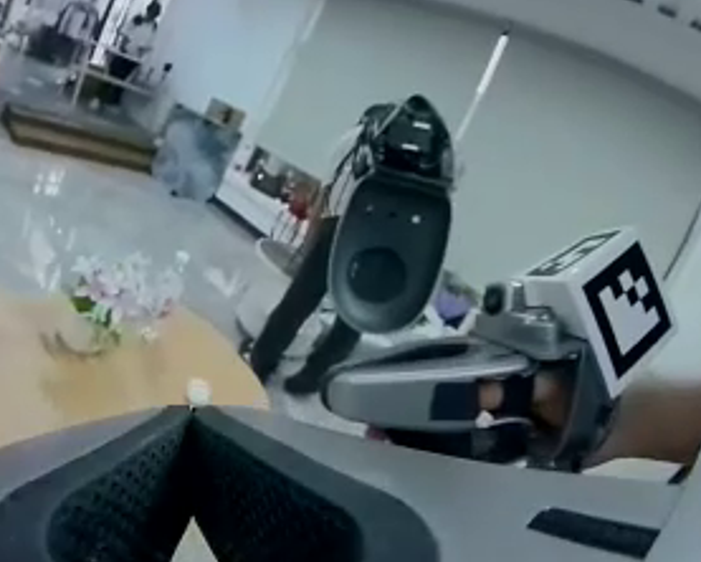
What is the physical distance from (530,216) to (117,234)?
2.826m

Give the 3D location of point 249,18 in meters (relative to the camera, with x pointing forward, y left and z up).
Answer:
(3.483, 0.880, 2.804)

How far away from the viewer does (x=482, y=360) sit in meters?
0.220

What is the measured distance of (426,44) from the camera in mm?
3034

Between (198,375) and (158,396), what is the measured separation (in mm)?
137

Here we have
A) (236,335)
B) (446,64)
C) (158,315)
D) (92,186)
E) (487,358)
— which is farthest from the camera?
(446,64)

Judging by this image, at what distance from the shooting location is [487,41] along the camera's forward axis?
9.406 feet

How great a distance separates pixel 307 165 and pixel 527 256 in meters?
1.958

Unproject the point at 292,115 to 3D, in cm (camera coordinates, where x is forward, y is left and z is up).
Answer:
(351.0, 48.1, 158.6)

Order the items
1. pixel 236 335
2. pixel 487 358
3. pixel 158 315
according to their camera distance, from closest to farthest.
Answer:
1. pixel 487 358
2. pixel 158 315
3. pixel 236 335

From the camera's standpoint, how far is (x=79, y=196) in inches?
83.44

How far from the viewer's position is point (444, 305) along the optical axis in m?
3.094

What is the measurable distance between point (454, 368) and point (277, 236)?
10.972ft

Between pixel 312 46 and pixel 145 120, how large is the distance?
2.265 m

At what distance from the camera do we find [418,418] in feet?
0.671

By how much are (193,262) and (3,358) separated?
77.47 inches

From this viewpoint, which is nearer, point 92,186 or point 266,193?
point 92,186

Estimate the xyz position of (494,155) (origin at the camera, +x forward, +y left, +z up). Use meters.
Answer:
(2.928, -1.107, 0.881)

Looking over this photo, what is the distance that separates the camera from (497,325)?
0.823 feet

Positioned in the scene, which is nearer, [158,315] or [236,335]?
[158,315]

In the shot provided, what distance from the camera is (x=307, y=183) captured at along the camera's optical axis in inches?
137.71

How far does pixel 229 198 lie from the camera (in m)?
3.641

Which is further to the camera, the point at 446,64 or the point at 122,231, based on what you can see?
the point at 446,64
